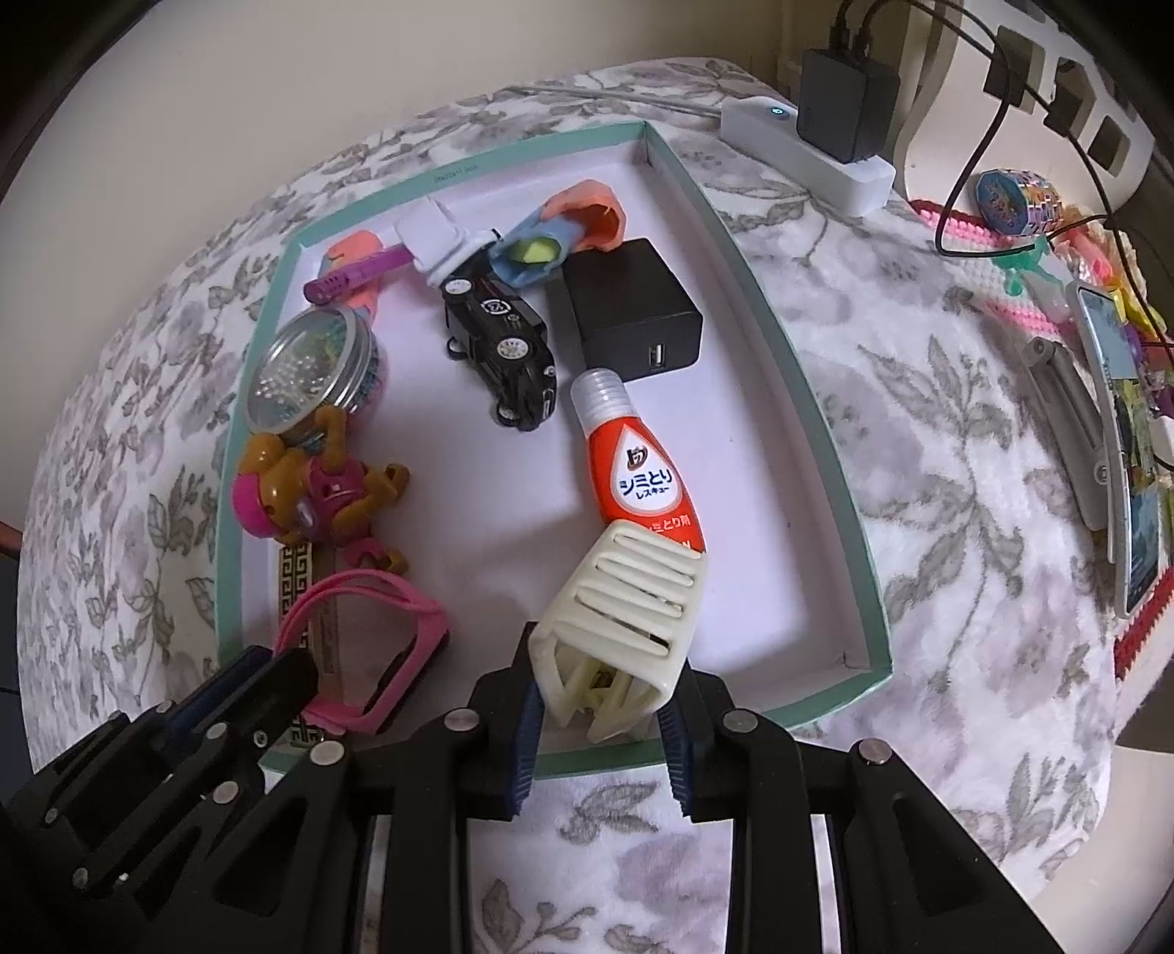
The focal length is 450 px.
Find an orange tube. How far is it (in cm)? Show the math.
Position in the image: (637, 485)
Edge pixels: (592, 482), (665, 452)
Size in pixels = sqrt((665 - 592)**2 + (482 - 452)**2) = 79 px
Physical size ~ 2.5 cm
Depth = focal length * physical size / size in pixels = 450 * 2.5 / 79 = 14.2 cm
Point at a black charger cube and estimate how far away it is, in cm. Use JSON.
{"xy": [637, 319], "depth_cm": 13.9}
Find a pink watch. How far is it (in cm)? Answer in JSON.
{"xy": [336, 717], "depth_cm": 12.0}
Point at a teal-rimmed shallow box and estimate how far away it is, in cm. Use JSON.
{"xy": [833, 643], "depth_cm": 13.2}
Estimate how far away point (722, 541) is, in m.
0.15
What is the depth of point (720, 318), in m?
0.17
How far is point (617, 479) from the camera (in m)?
0.13
